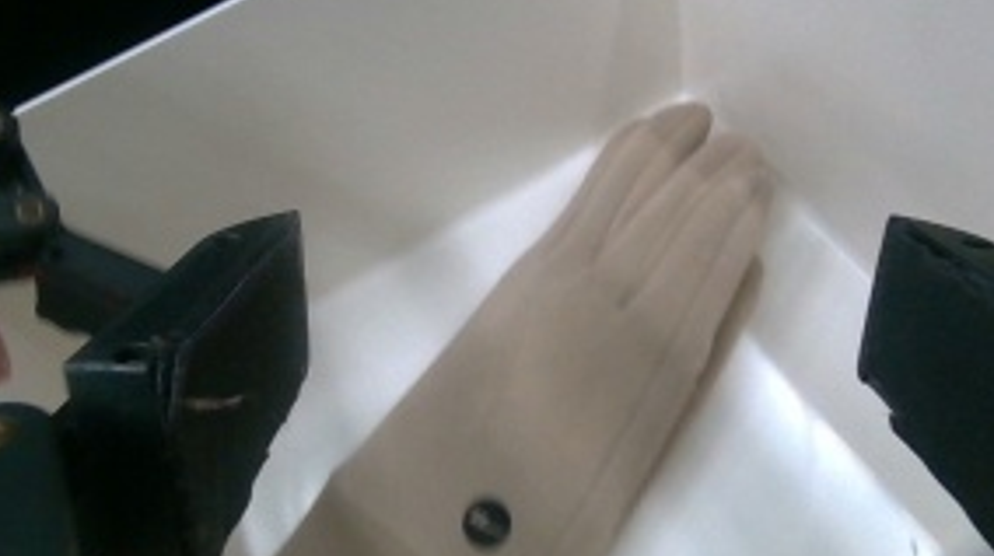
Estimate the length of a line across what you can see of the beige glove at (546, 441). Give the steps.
Physical span ≈ 8.0 cm
Edge pixels: (438, 357), (631, 508)
Apparent span = √((631 − 438)² + (508 − 357)²) = 245 px
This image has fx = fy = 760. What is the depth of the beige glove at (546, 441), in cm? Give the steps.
Distance = focal length × physical span / apparent span = 760 × 8.0 / 245 = 24.8 cm
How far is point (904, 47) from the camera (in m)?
0.205
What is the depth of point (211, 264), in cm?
8.1
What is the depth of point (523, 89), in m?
0.298
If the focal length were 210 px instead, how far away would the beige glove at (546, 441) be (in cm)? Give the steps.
Distance = focal length × physical span / apparent span = 210 × 8.0 / 245 = 6.9 cm
